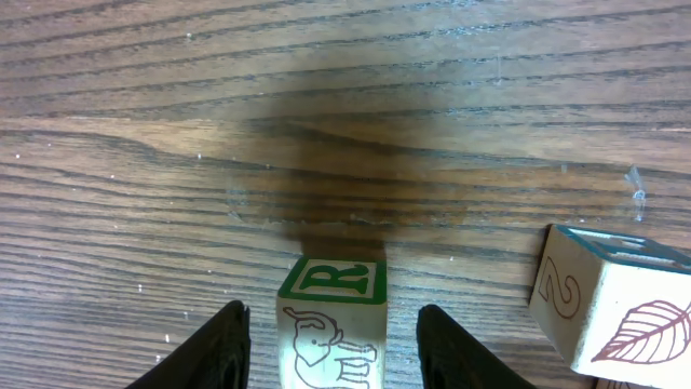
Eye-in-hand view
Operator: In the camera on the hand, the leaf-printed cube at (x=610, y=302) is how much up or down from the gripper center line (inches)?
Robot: I'd say 0.5 in up.
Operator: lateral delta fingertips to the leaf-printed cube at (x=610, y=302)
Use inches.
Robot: Estimate: 2.5 in right.
